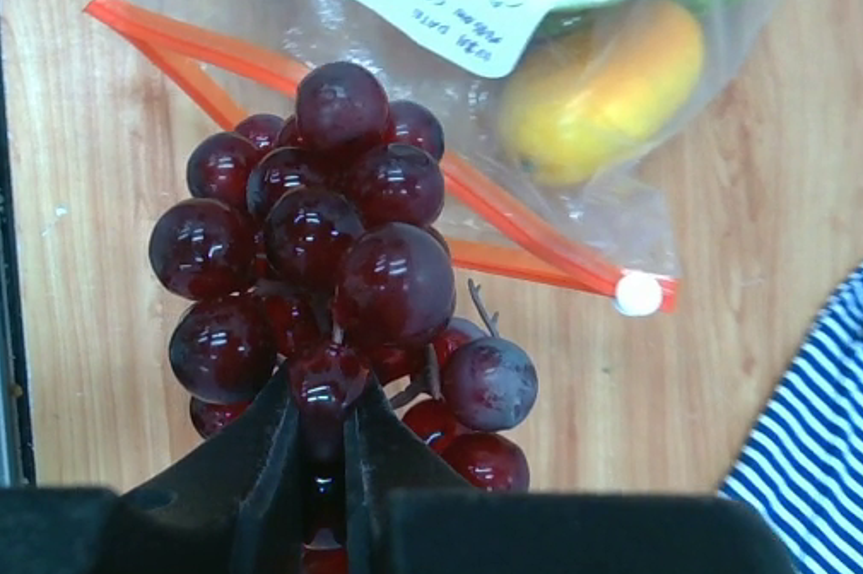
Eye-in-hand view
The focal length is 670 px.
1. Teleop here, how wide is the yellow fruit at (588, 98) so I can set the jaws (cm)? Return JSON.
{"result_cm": 5.9}
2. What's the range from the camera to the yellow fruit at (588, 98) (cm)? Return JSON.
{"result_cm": 27.9}
